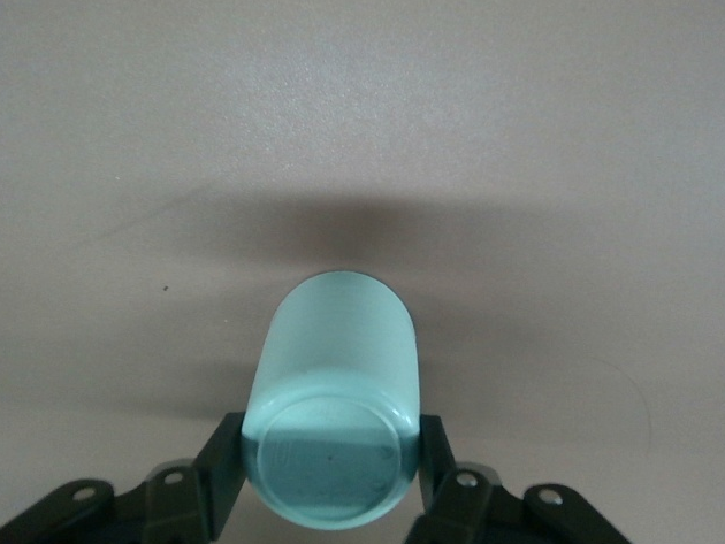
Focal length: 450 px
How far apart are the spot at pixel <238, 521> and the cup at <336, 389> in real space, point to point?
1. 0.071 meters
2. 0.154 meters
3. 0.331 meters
2.
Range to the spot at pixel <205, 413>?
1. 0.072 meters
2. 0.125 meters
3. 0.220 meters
3.
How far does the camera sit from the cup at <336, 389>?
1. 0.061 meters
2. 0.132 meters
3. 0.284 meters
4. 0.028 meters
2.
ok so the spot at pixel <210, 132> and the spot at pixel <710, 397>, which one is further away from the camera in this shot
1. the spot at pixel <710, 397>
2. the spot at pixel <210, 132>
1.
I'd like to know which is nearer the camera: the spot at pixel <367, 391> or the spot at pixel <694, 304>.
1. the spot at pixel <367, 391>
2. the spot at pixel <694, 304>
1.
